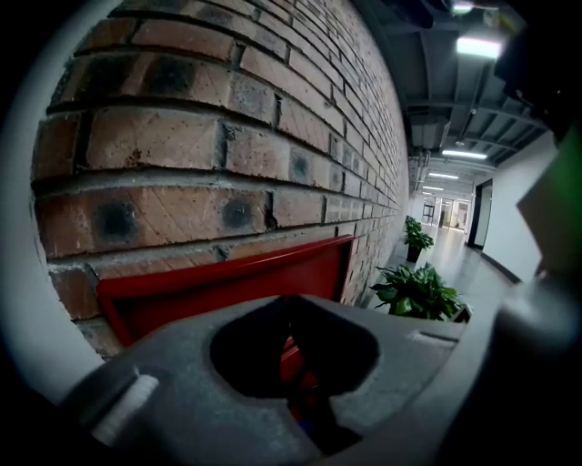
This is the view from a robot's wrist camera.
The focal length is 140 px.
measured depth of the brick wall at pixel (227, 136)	11.1 cm
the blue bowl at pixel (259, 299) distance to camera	Not in frame
